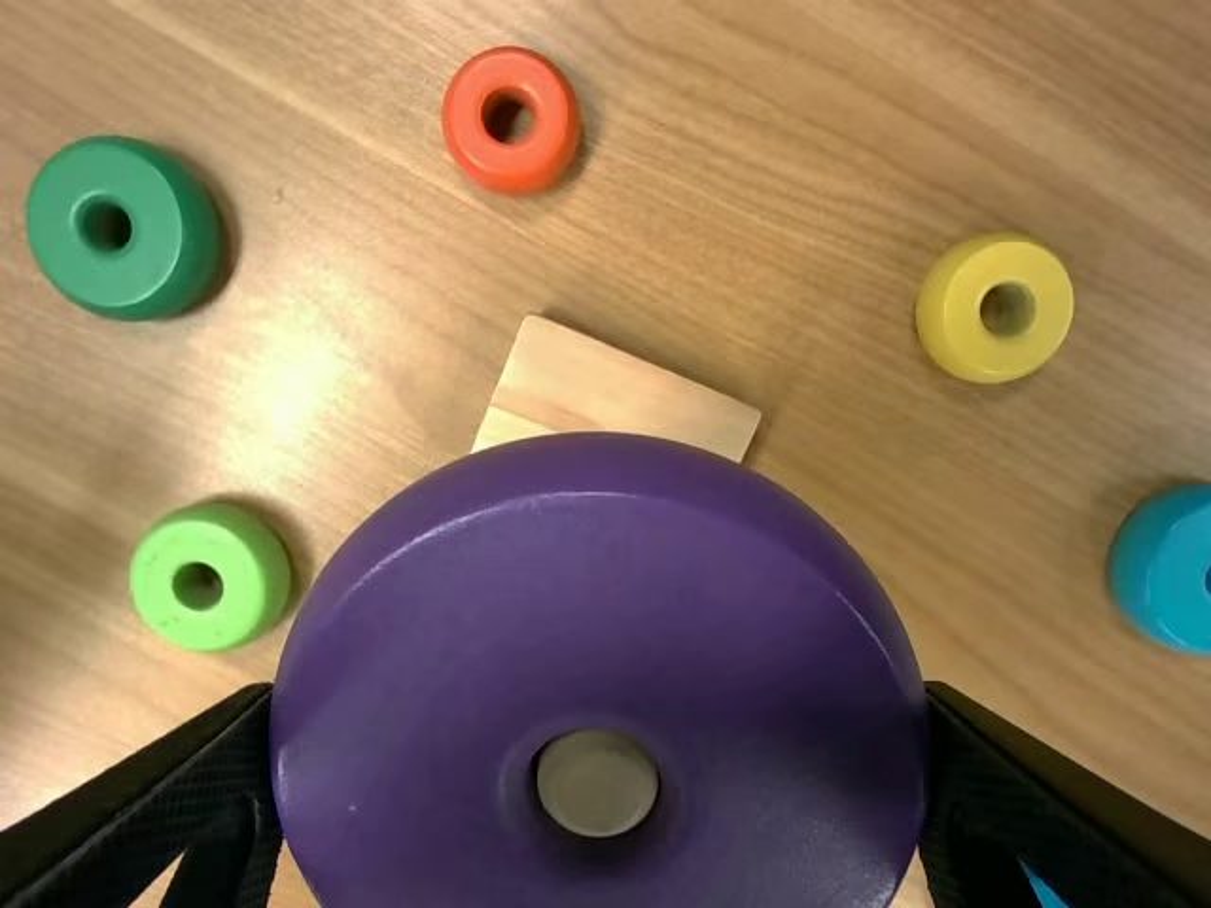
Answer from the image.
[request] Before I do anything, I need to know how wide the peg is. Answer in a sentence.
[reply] In reality, the peg is 13 mm wide.
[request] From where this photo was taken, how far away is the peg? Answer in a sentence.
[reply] From where the picture was taken, the peg is about 78 mm away.
